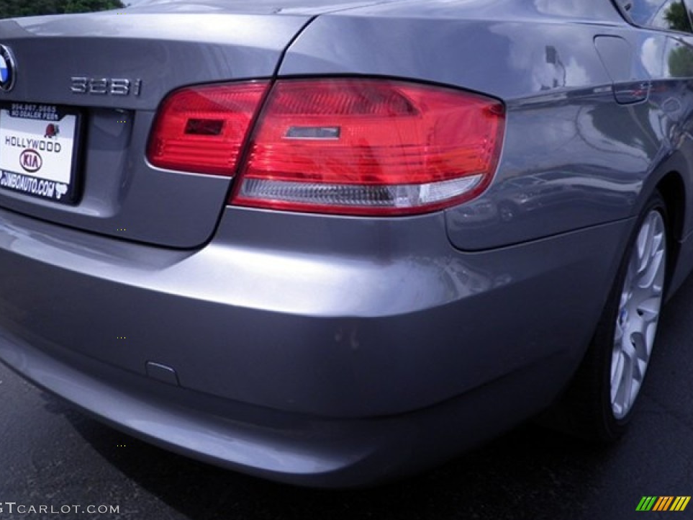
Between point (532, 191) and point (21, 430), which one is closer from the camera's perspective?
point (532, 191)

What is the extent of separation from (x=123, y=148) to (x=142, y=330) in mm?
403

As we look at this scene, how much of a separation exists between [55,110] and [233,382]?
812mm

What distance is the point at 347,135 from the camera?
1.42 m

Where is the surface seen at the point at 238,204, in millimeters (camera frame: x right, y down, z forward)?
(-214, -109, 1464)

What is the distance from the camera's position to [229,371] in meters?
1.46

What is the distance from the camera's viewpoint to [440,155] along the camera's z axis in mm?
1439

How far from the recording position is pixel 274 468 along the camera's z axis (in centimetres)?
151

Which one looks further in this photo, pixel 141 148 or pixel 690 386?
pixel 690 386

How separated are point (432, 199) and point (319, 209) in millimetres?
217

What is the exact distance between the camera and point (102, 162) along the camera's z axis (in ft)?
5.49

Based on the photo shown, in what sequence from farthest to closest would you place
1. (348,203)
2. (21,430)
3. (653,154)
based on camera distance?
(21,430)
(653,154)
(348,203)

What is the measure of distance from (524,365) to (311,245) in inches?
23.8

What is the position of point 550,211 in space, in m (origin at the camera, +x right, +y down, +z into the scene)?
(0.45, -0.11, 1.64)

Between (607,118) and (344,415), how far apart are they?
3.34ft

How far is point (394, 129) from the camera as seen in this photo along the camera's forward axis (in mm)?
1415

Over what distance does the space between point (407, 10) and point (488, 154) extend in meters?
0.35

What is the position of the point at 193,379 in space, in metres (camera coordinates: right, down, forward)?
(-0.31, 0.24, 1.51)

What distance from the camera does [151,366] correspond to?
1563 millimetres

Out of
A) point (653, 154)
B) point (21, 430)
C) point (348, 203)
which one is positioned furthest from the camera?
point (21, 430)

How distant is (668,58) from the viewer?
2.42 metres

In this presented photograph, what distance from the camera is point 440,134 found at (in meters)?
1.44

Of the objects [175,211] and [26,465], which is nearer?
[175,211]
